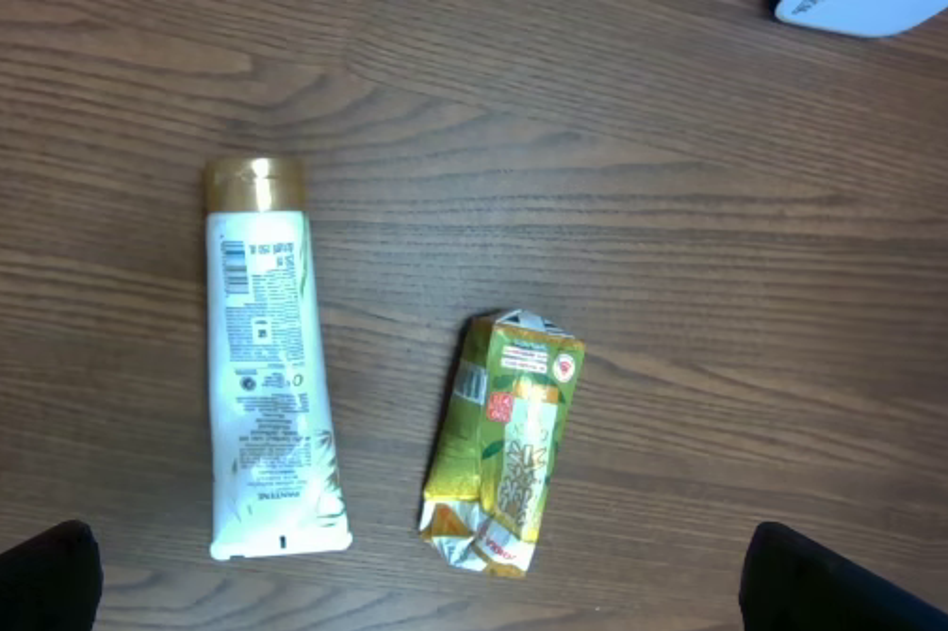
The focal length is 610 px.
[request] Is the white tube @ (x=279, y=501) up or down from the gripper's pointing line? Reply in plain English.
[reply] The gripper should go down.
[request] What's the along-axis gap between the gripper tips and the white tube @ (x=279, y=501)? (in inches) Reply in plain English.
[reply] 7.2 inches along the approach axis.
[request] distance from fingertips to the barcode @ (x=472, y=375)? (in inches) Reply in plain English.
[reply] Distance is 9.2 inches.
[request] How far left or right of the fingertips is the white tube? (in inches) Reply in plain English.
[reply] For the white tube: 2.7 inches left.
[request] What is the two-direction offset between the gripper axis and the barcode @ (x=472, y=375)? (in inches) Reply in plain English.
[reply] It's 1.3 inches right and 3.4 inches down.
